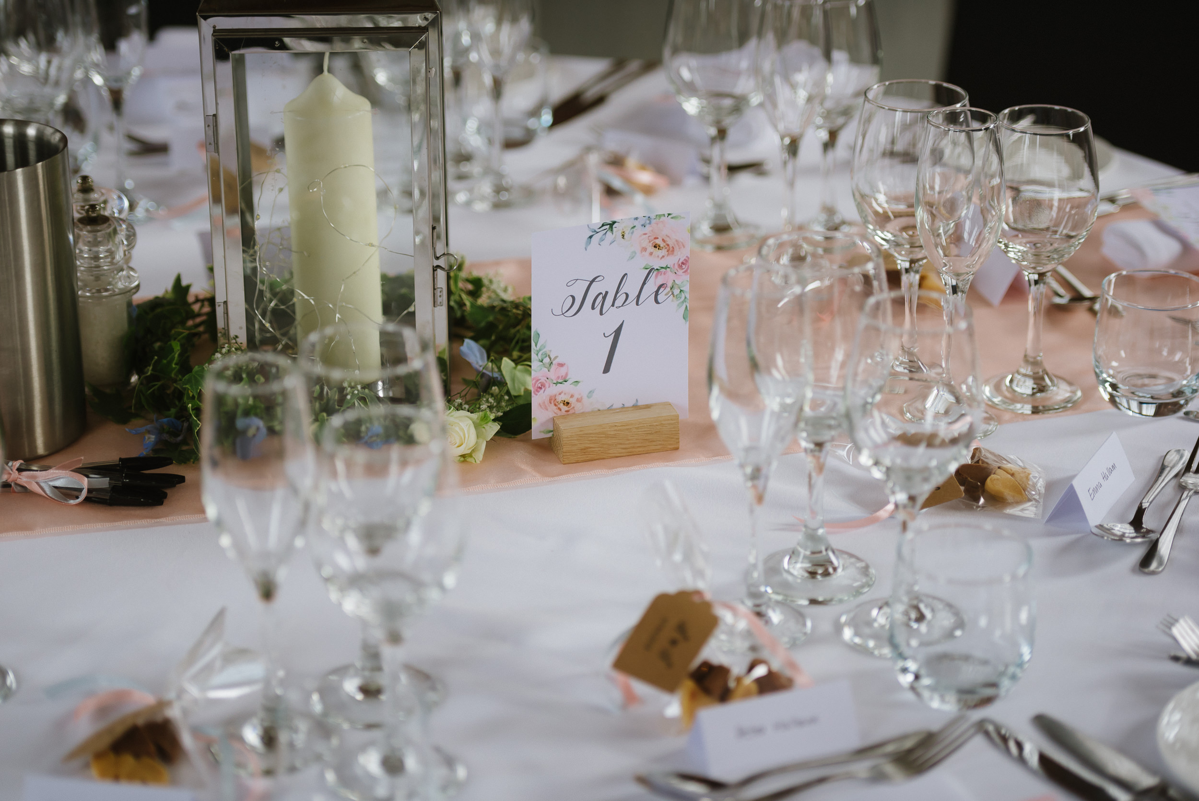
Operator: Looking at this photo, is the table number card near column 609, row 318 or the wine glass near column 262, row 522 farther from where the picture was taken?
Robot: the table number card
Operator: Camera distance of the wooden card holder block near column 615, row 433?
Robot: about 1.15 metres
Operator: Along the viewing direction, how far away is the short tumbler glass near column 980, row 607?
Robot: about 0.90 metres
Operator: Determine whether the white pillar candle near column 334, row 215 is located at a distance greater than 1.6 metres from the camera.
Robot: no
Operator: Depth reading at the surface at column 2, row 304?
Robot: about 1.07 metres
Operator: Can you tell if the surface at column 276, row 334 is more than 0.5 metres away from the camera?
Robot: yes
